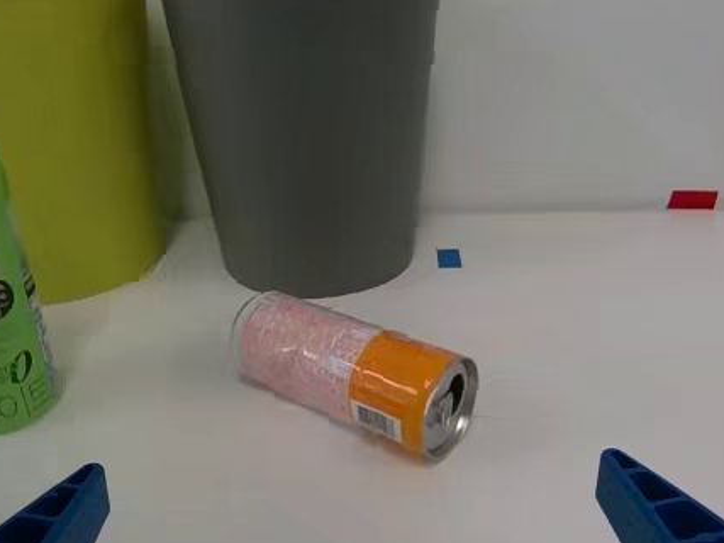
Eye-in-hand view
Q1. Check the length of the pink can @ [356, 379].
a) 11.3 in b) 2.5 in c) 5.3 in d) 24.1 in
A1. c

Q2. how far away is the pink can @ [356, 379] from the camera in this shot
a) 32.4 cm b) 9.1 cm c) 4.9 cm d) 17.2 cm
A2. a

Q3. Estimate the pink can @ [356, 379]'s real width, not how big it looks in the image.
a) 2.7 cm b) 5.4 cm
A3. b

